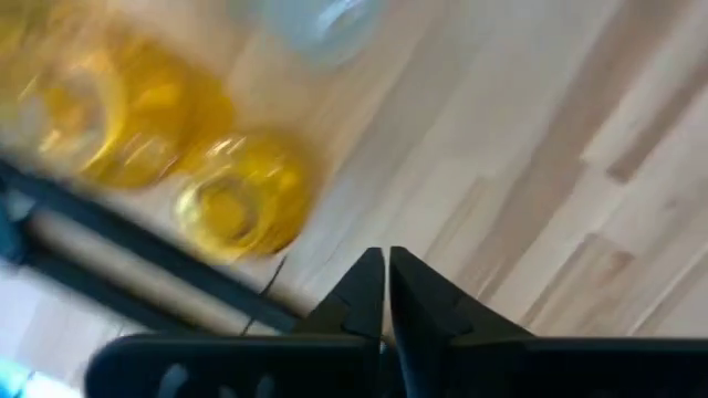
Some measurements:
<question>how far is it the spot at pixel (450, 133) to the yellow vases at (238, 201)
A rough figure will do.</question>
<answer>16 centimetres</answer>
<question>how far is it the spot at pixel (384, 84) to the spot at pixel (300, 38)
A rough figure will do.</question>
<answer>6 centimetres</answer>
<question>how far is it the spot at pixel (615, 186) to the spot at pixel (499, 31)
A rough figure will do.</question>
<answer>15 centimetres</answer>
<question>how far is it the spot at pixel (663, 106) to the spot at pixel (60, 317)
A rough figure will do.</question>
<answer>49 centimetres</answer>
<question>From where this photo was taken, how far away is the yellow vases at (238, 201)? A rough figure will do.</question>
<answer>23 centimetres</answer>
